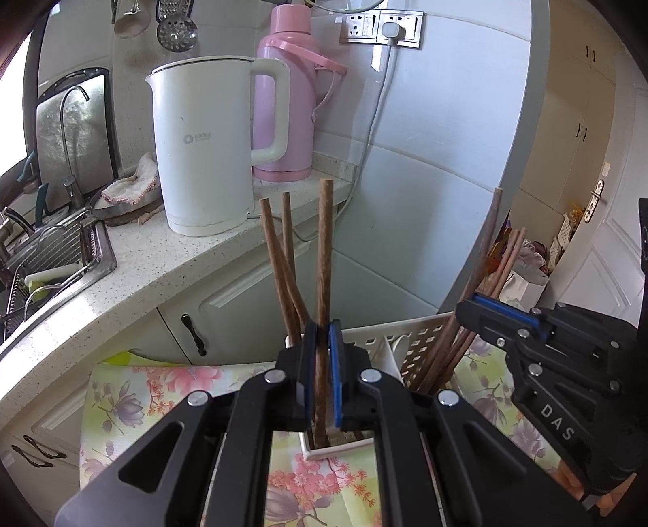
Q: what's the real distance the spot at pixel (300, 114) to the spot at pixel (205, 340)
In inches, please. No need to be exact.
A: Around 19 in.
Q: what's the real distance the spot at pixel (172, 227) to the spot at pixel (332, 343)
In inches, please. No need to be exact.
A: Around 14 in.
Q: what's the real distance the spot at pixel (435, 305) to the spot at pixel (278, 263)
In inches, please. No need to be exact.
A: Around 20 in.
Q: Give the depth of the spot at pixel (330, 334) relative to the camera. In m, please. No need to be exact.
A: Around 0.11 m.
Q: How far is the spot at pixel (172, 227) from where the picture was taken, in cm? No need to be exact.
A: Around 34 cm.
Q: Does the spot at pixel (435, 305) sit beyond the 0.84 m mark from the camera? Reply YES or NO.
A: NO.
